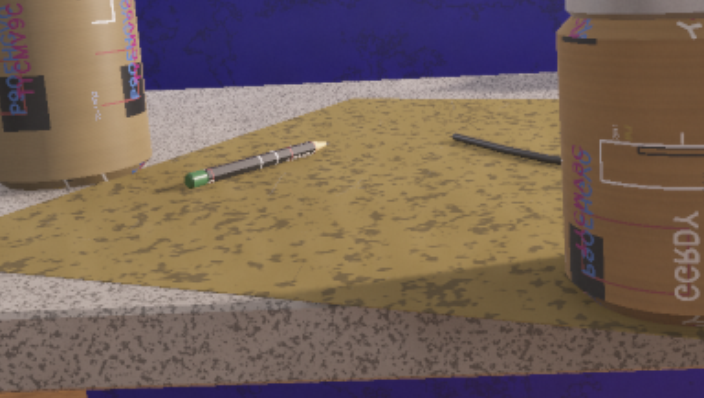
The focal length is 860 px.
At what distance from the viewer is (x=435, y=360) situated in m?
0.298

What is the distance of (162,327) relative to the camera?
313mm

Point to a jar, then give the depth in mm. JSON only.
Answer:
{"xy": [692, 138], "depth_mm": 226}

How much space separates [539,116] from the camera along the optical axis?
23.33 inches

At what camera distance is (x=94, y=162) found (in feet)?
1.632

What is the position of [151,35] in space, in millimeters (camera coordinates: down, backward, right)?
(-190, -1031, -228)

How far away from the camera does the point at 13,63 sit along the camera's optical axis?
479mm

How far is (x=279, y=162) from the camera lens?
0.511m

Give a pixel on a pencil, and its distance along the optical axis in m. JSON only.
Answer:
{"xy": [252, 164], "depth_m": 0.496}

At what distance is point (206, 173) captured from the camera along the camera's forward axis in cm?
47.5

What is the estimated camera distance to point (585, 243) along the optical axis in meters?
0.260
